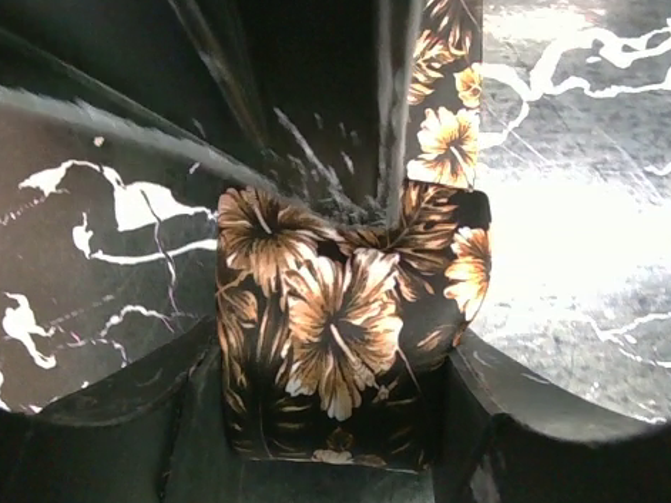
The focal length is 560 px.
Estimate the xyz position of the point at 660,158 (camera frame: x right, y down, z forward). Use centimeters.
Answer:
(9.1, -2.6, 15.2)

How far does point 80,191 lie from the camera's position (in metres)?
0.160

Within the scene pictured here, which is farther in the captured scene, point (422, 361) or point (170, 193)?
point (170, 193)

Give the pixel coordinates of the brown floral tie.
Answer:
(339,317)

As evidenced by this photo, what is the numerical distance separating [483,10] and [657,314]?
98 millimetres

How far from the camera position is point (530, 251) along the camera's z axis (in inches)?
6.03

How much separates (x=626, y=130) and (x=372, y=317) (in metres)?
0.104

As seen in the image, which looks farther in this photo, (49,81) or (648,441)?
(49,81)

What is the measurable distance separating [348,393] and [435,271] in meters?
0.026

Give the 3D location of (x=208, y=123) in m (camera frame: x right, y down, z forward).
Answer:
(-0.019, -0.019, 0.084)

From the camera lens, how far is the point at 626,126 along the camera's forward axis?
15.3cm

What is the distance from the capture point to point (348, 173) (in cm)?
9.4

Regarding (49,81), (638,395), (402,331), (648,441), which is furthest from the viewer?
(638,395)

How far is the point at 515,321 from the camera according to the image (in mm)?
153

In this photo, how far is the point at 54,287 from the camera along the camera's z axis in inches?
6.29

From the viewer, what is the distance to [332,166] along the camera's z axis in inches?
3.61

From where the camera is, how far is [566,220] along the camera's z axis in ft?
0.501

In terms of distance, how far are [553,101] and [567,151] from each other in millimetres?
15
